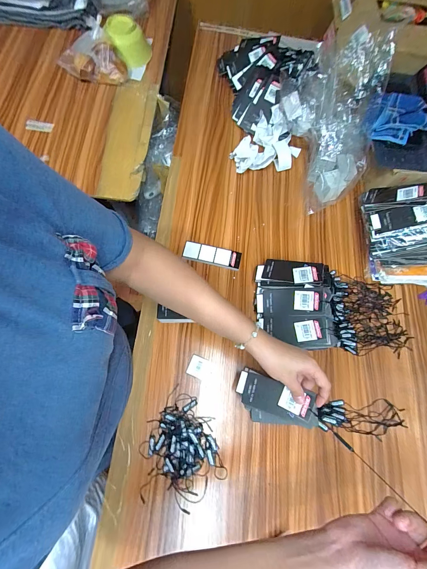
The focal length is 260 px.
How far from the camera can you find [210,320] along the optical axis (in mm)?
365

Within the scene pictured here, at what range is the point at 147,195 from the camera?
2.321 ft

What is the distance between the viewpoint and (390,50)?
18.23 inches

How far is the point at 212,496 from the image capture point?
0.42 metres

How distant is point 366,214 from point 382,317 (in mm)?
219

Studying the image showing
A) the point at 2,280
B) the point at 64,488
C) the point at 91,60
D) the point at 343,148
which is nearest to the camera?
the point at 2,280

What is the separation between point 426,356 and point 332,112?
20.79 inches

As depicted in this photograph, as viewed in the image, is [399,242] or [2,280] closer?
[2,280]

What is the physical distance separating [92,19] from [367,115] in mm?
715

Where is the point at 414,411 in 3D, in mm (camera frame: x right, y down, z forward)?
(371, 233, 482)

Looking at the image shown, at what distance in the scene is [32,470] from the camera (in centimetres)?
18.4

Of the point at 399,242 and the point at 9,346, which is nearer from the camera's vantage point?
the point at 9,346

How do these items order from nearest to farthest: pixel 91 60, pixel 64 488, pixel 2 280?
pixel 2 280, pixel 64 488, pixel 91 60

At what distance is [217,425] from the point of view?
1.504 feet

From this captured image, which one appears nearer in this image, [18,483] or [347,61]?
[18,483]

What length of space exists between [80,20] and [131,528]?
1179 mm

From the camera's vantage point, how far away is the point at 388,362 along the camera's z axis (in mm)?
509

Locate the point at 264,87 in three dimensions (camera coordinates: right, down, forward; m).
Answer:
(0.123, -0.477, 0.633)

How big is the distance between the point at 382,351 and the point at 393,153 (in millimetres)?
403

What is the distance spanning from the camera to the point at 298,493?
422 millimetres

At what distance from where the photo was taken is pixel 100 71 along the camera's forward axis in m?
0.67

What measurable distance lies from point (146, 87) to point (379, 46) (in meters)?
0.54

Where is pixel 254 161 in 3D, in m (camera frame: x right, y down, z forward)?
(0.095, -0.286, 0.609)
